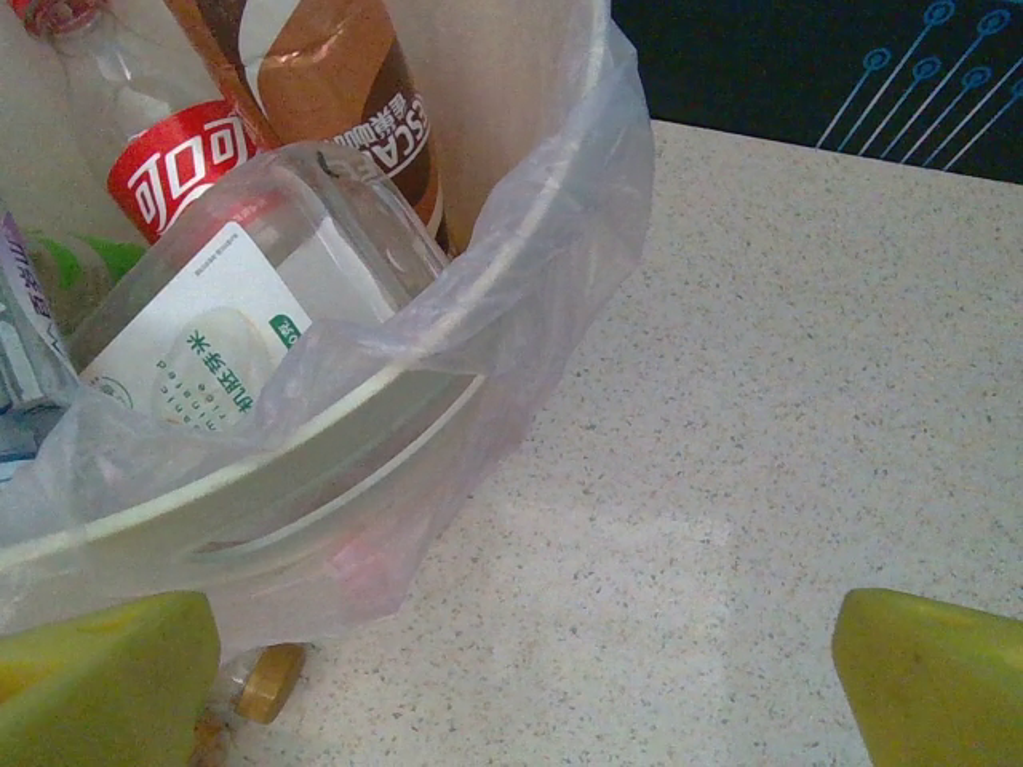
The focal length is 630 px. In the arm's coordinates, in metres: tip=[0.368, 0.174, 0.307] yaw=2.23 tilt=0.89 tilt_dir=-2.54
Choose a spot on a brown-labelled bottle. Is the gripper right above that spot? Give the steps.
Brown-labelled bottle: at (344, 96)
Spot straight below the gripper: (484, 659)
Offset right in the picture ~ -0.050 m
Offset up in the picture ~ 0.150 m
Picture right, in the arm's axes = (cos(yaw), sin(yaw)) = (cos(2.23), sin(2.23)) = (-0.612, 0.790)
Picture up, in the arm's axes = (-sin(yaw), cos(yaw)) = (-0.790, -0.612)
Move = offset right * picture right + offset up * picture up = -0.050 * (-0.612, 0.790) + 0.150 * (-0.790, -0.612) = (-0.088, -0.131) m
Goal = tip + move = (0.368, 0.174) + (-0.088, -0.131) = (0.280, 0.043) m
Distance to move = sqrt((-0.088)**2 + (-0.131)**2) = 0.158 m
Lined up (within 0.02 m)? 0.158 >= 0.02, so no
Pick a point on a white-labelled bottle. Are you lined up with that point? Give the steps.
White-labelled bottle: at (206, 334)
Spot straight below the gripper: (484, 659)
Offset right in the picture ~ -0.082 m
Offset up in the picture ~ 0.077 m
Picture right, in the arm's axes = (cos(yaw), sin(yaw)) = (cos(2.23), sin(2.23)) = (-0.612, 0.790)
Picture up, in the arm's axes = (-sin(yaw), cos(yaw)) = (-0.790, -0.612)
Move = offset right * picture right + offset up * picture up = -0.082 * (-0.612, 0.790) + 0.077 * (-0.790, -0.612) = (-0.011, -0.112) m
Goal = tip + move = (0.368, 0.174) + (-0.011, -0.112) = (0.357, 0.062) m
Distance to move = sqrt((-0.011)**2 + (-0.112)**2) = 0.113 m
Lined up (within 0.02 m)? 0.113 >= 0.02, so no
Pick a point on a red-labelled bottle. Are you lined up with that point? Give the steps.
Red-labelled bottle: at (176, 170)
Spot straight below the gripper: (484, 659)
Offset right in the picture ~ -0.116 m
Offset up in the picture ~ 0.153 m
Picture right, in the arm's axes = (cos(yaw), sin(yaw)) = (cos(2.23), sin(2.23)) = (-0.612, 0.790)
Picture up, in the arm's axes = (-sin(yaw), cos(yaw)) = (-0.790, -0.612)
Move = offset right * picture right + offset up * picture up = -0.116 * (-0.612, 0.790) + 0.153 * (-0.790, -0.612) = (-0.050, -0.185) m
Goal = tip + move = (0.368, 0.174) + (-0.050, -0.185) = (0.318, -0.011) m
Distance to move = sqrt((-0.050)**2 + (-0.185)**2) = 0.192 m
Lined up (within 0.02 m)? 0.192 >= 0.02, so no
